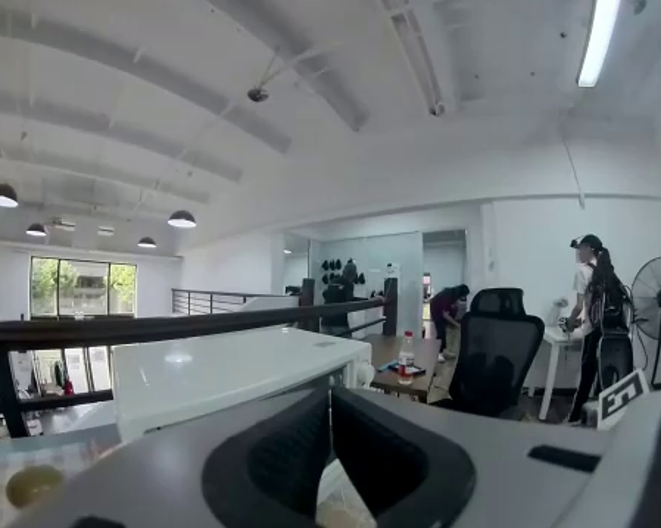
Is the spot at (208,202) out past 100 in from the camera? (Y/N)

Y

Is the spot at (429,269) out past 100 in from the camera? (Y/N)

Y

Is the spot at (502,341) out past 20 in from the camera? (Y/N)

Y

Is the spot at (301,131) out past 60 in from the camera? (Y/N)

Y

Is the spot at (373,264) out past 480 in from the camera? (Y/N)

N

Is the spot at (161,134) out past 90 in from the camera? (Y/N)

Y

